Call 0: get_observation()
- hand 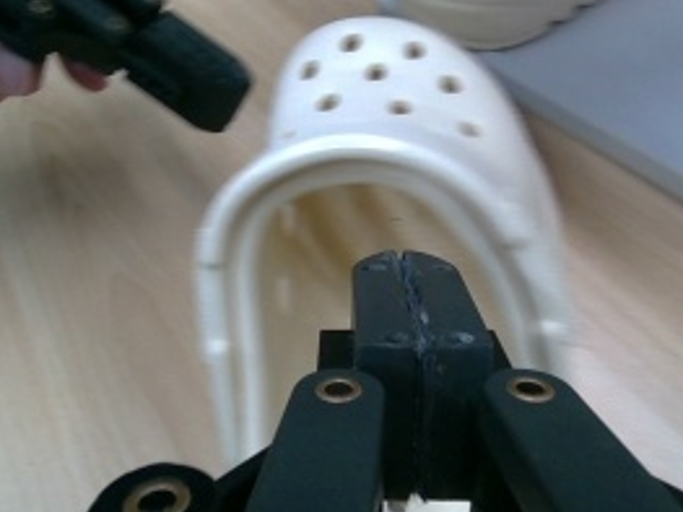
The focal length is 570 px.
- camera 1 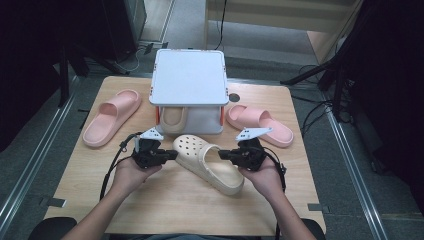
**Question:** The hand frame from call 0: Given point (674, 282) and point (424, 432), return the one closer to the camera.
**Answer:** Between point (674, 282) and point (424, 432), the lens is nearest to point (424, 432).

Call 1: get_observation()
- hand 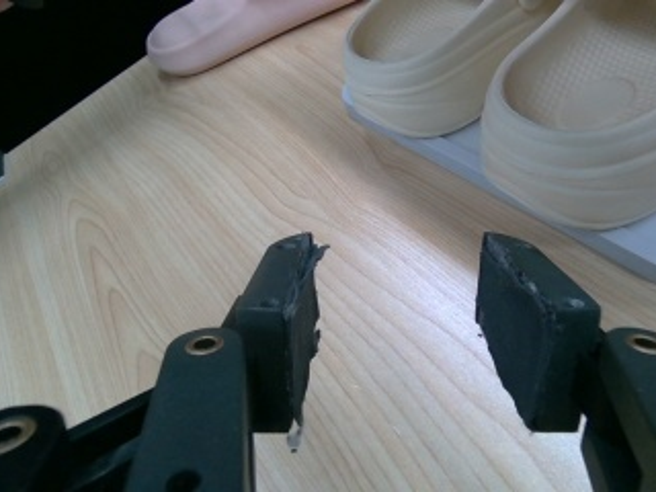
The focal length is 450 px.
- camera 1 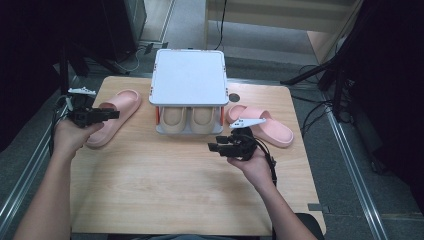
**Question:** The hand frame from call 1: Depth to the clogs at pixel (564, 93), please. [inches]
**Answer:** The depth of the clogs at pixel (564, 93) is 7.8 in.

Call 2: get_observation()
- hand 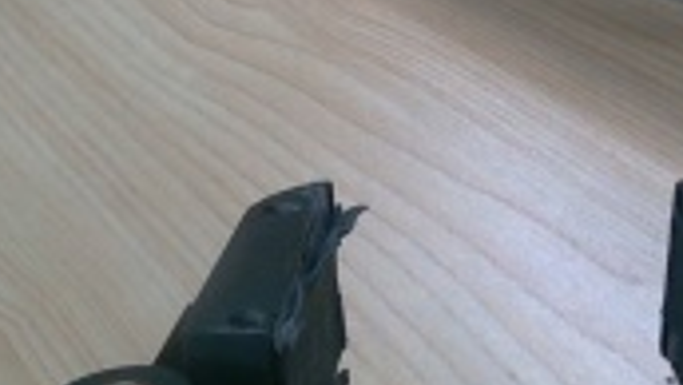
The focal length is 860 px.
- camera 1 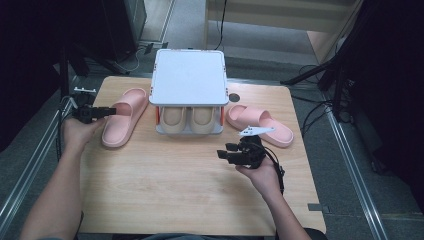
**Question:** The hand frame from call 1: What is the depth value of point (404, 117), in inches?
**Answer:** The distance from the camera to point (404, 117) is 9.4 in.

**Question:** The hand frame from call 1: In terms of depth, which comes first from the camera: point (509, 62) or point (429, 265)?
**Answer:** Weighing point (509, 62) against point (429, 265) for camera distance, the nearer is point (509, 62).

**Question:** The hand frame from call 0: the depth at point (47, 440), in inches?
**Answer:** The photo places point (47, 440) at a depth of 9.0 in.

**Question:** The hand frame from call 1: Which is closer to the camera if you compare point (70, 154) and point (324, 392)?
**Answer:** Between point (70, 154) and point (324, 392), the one that comes first in depth is point (324, 392).

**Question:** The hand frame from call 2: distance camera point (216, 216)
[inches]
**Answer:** From the lens, point (216, 216) is about 9.6 in away.

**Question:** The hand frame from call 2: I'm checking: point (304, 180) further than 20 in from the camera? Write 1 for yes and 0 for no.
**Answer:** 0

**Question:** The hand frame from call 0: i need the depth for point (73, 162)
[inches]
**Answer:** Along the camera's viewing axis, point (73, 162) is 12.6 in out.

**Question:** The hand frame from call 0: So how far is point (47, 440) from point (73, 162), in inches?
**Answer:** The vector from point (47, 440) to point (73, 162) has a length of 6.3 in.

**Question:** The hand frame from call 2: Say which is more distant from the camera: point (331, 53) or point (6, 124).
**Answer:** Of the pair point (331, 53) and point (6, 124), the one farther out is point (6, 124).

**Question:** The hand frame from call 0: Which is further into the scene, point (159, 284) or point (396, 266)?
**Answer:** Comparing how far point (159, 284) and point (396, 266) are from the camera, the farther is point (159, 284).

